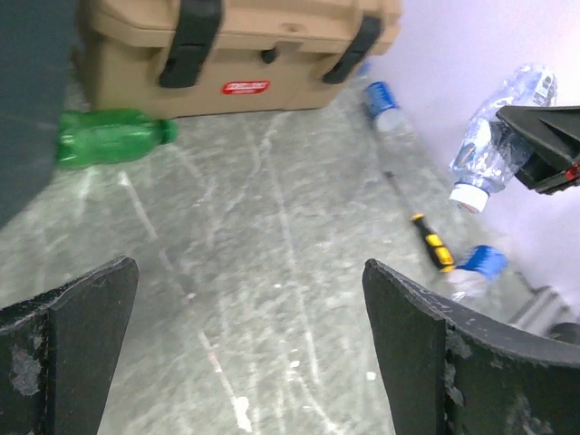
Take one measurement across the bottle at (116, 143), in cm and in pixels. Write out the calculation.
Physical size ≈ 6.0 cm
Opposite edges: (115, 110), (117, 162)
Size in the image = √((117 - 115)² + (162 - 110)²) = 52 px
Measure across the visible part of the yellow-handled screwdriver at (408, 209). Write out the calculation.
Physical size ≈ 20.3 cm
Opposite edges: (384, 172), (450, 270)
Size in the image = √((450 - 384)² + (270 - 172)²) = 118 px
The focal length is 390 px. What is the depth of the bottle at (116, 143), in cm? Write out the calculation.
Depth = focal length × physical size / size in the image = 390 × 6.0 / 52 = 45.0 cm
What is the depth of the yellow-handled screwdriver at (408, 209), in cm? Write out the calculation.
Depth = focal length × physical size / size in the image = 390 × 20.3 / 118 = 67.1 cm
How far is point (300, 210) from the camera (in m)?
0.57
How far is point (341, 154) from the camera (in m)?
0.68
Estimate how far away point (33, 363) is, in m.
0.08
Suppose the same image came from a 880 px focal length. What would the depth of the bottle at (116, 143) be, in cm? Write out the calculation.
Depth = focal length × physical size / size in the image = 880 × 6.0 / 52 = 101.5 cm
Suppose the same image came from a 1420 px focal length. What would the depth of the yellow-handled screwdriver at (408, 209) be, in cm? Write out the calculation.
Depth = focal length × physical size / size in the image = 1420 × 20.3 / 118 = 244.3 cm
